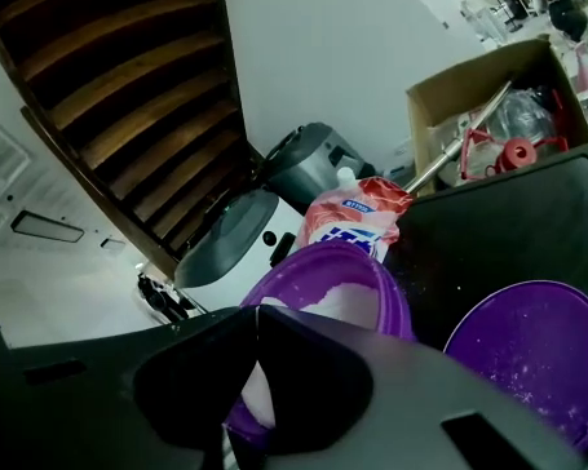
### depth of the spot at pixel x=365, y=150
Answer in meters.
Looks like 1.258 meters.

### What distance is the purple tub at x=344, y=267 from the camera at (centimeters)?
Depth: 20.1 centimeters.

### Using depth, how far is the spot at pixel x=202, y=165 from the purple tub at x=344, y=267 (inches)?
That's roughly 62.4 inches.

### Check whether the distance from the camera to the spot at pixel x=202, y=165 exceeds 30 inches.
yes

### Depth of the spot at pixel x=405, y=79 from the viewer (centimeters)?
I'd estimate 79.5 centimeters.

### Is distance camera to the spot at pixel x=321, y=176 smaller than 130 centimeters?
yes

